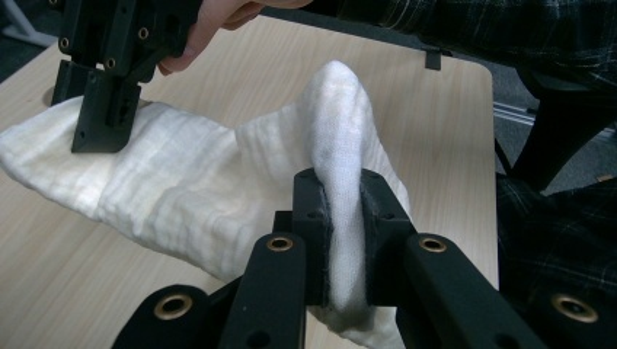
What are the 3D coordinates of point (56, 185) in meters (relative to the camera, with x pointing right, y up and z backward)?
(-0.110, -0.005, -0.136)

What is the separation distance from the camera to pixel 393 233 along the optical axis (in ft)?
0.250

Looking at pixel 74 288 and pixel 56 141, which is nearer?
pixel 56 141

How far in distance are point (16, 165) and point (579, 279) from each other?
430 mm

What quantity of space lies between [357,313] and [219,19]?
0.546 ft

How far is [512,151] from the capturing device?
127.7 centimetres

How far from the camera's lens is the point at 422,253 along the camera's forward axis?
67 millimetres

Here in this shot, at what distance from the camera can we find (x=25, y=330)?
0.245 metres

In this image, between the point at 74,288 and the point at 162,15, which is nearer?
the point at 162,15

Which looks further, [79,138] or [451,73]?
[451,73]

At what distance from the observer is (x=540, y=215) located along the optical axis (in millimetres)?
379

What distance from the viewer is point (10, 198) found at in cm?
30.5

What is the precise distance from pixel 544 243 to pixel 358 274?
36.3cm

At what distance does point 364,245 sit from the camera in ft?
0.284

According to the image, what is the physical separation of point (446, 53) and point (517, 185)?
0.216 meters

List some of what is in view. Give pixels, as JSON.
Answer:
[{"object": "cloth", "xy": [219, 175]}]

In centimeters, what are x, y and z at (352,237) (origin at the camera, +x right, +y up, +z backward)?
(1.2, -1.7, -8.7)

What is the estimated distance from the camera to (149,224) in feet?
0.438
